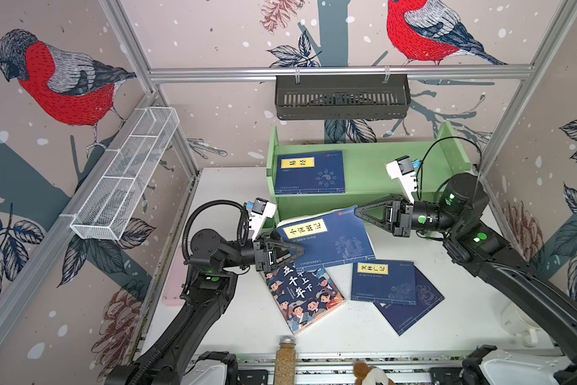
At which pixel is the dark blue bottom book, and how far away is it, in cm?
(401, 316), 84.5 cm
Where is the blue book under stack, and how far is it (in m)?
(373, 280), 0.903 m
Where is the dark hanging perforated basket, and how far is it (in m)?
(313, 96), 1.077 m
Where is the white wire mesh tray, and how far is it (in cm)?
(124, 187), 76.3 cm
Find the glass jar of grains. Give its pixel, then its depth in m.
(286, 361), 0.740 m
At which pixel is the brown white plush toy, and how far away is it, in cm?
(369, 380), 72.9 cm
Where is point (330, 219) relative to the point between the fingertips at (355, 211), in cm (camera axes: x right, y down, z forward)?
-4.7, 1.8, 2.0
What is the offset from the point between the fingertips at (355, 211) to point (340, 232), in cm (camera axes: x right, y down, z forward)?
-2.9, 4.4, 1.8
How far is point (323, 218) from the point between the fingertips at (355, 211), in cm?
6.7
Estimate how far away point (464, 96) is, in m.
1.033
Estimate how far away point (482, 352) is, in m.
0.669
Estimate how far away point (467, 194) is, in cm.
50.6
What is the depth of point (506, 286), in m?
0.489
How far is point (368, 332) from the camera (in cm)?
83.0
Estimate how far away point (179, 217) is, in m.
1.148
